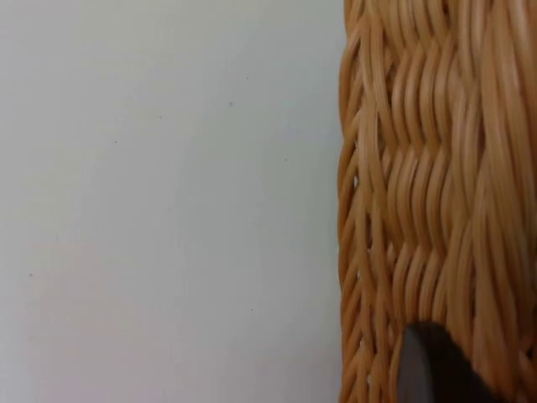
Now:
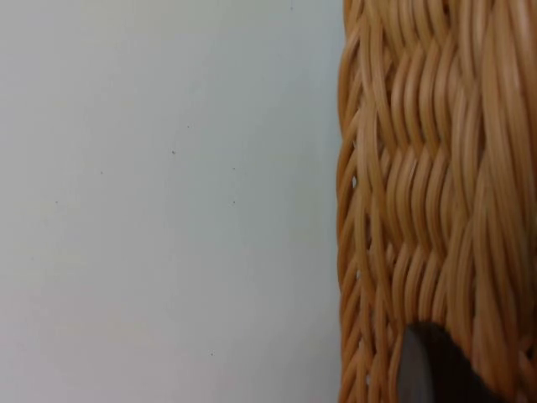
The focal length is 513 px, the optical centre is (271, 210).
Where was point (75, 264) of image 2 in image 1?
[123, 205]
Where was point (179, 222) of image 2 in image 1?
[225, 174]
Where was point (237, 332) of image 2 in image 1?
[273, 290]
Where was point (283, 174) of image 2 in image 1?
[332, 134]
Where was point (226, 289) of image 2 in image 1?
[266, 246]
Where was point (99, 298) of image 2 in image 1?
[143, 242]
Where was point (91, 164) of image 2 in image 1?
[144, 106]
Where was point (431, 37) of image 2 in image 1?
moved
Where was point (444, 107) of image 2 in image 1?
moved
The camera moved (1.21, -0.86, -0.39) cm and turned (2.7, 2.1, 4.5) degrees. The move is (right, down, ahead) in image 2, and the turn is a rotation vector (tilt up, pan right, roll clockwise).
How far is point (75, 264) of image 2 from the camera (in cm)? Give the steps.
Match in image 1: (123, 205)
Lens distortion: small
Without the rotation = (123, 205) rotated by (-2.7, -2.1, -4.5) degrees = (103, 242)
Disparity in x = 103 − 75 = 28 px
Pixels from centre = 103 − 271 = -168 px
Depth = (focal length × move right − pixels from centre × move ahead) ÷ disparity = (513 × 1.21 − (-168) × (-0.39)) ÷ 28 = (620.73 − 65.52) ÷ 28 = 555.21 ÷ 28 = 19.8 cm
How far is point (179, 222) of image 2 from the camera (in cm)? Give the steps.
Match in image 1: (225, 174)
Lens distortion: small
Without the rotation = (225, 174) rotated by (-2.7, -2.1, -4.5) degrees = (204, 203)
Disparity in x = 204 − 179 = 25 px
Pixels from centre = 204 − 271 = -67 px
Depth = (focal length × move right − pixels from centre × move ahead) ÷ disparity = (513 × 1.21 − (-67) × (-0.39)) ÷ 25 = (620.73 − 26.13) ÷ 25 = 594.6 ÷ 25 = 23.8 cm
